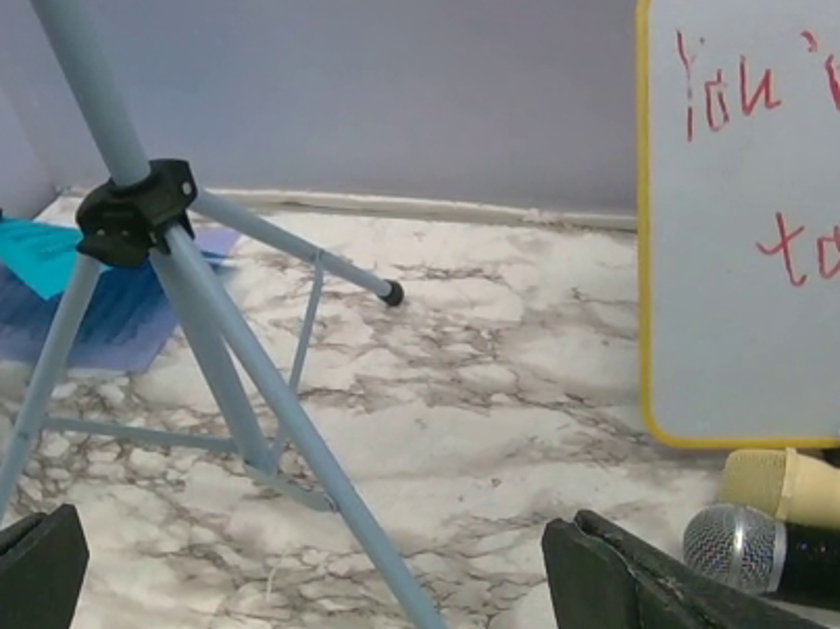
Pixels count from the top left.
From where the picture was taken, the cream microphone at (788, 486) is about forty-four centimetres away.
The arm's lateral step to align the jaws with the cream microphone at (788, 486) is twenty-four centimetres to the right.
